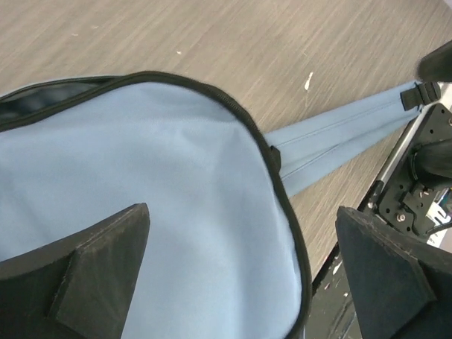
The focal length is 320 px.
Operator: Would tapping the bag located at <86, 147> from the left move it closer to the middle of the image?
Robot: yes
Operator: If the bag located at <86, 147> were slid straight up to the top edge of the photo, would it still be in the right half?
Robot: no
